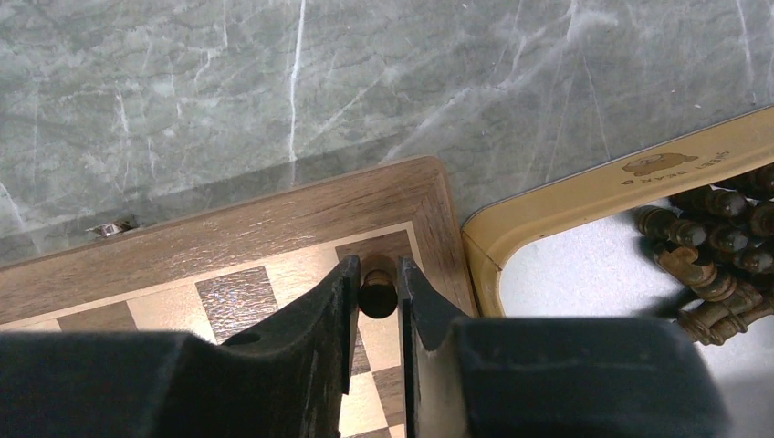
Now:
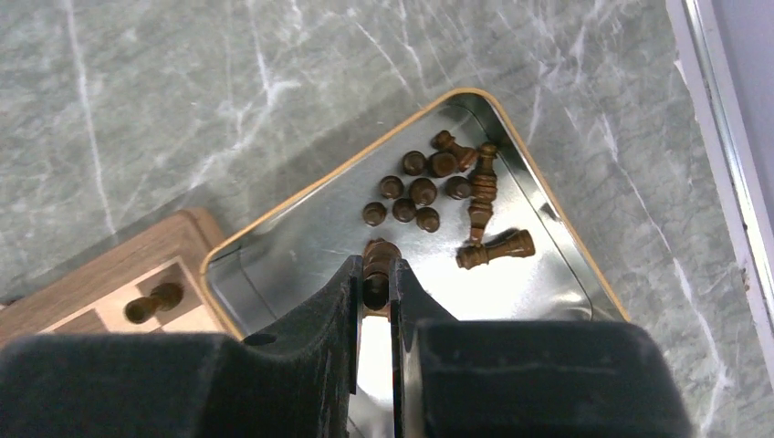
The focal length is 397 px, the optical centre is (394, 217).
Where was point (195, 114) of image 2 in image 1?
[462, 22]
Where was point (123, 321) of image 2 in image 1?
[301, 293]
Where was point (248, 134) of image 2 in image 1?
[525, 72]
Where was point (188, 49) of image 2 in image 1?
out of view
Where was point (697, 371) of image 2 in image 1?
out of view
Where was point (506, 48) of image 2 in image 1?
out of view
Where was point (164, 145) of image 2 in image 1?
[404, 54]
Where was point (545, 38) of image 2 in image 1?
out of view
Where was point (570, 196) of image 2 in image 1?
out of view
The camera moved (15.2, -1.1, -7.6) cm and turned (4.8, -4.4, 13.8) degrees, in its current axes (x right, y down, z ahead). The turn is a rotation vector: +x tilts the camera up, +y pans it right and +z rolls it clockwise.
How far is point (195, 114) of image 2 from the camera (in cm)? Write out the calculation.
Same point in image 1: (462, 22)
Lens distortion: small
Without the rotation = (462, 22) rotated by (-4.8, 4.4, -13.8) degrees = (447, 46)
Disparity in x = 447 − 195 = 252 px
Pixels from centre = 447 − 394 = 53 px
Depth = (focal length × move right − pixels from centre × move ahead) / disparity = (397 × 15.2 − 53 × (-7.6)) / 252 = (6034.4 − (-402.8)) / 252 = 6437.2 / 252 = 25.5 cm
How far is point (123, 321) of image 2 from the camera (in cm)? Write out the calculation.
Same point in image 1: (301, 293)
Lens distortion: small
Without the rotation = (301, 293) rotated by (-4.8, 4.4, -13.8) degrees = (356, 343)
Disparity in x = 356 − 123 = 233 px
Pixels from centre = 356 − 394 = -38 px
Depth = (focal length × move right − pixels from centre × move ahead) / disparity = (397 × 15.2 − (-38) × (-7.6)) / 233 = (6034.4 − 288.8) / 233 = 5745.6 / 233 = 24.7 cm
